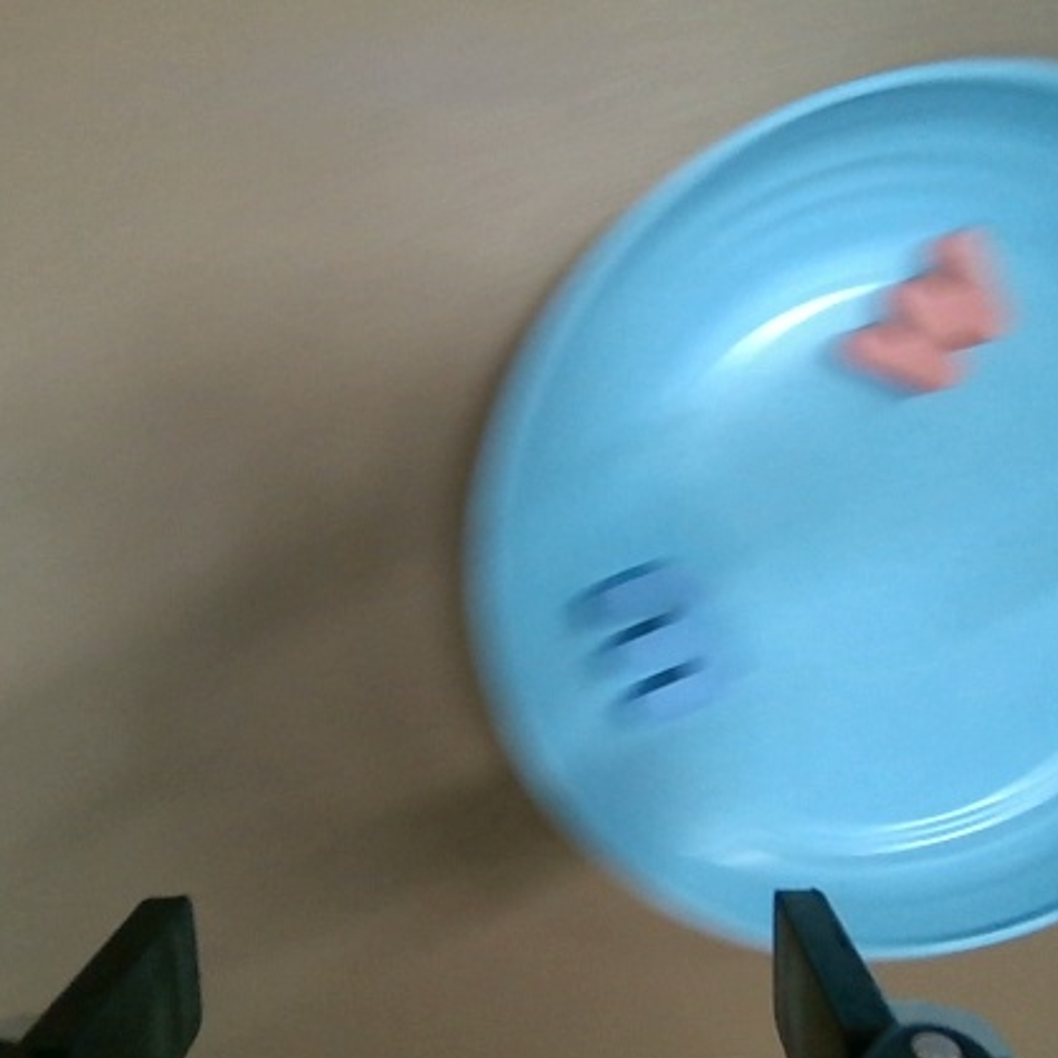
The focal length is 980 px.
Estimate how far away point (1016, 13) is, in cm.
20.5
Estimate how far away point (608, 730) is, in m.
0.23
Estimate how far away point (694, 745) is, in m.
0.23
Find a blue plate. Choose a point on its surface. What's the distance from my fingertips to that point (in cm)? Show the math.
Where the fingertips would meet: pixel (488, 907), depth ~ 16.4 cm
Blue plate: pixel (942, 659), depth ~ 23.6 cm
Forward = object depth - fingertip depth = 23.6 - 16.4 = 7.2 cm
Right of the fingertips ~ 10.5 cm
Down from the fingertips ~ -3.4 cm
Distance = sqrt(forward**2 + right**2 + down**2) = sqrt(7.2**2 + 10.5**2 + (-3.4)**2) = 13.2 cm
